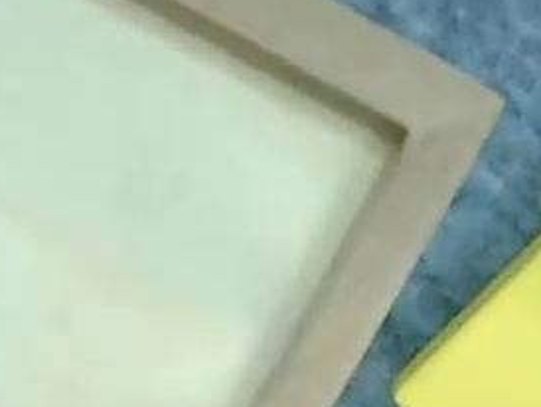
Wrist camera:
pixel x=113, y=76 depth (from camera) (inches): 5
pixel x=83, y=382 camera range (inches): 6
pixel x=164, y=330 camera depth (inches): 6
